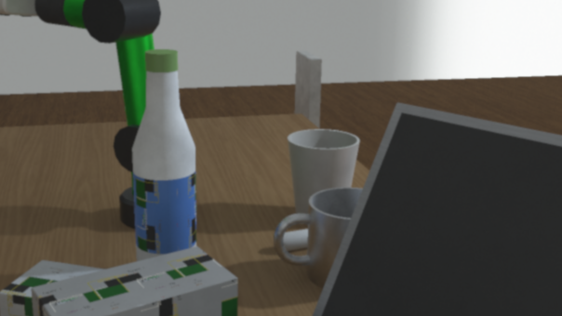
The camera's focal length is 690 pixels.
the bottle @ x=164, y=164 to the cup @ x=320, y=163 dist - 224 mm
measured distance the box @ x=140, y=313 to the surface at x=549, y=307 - 292 mm
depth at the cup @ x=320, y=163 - 801 mm
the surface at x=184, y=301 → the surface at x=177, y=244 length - 143 mm
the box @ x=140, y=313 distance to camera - 509 mm
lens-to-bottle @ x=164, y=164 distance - 639 mm
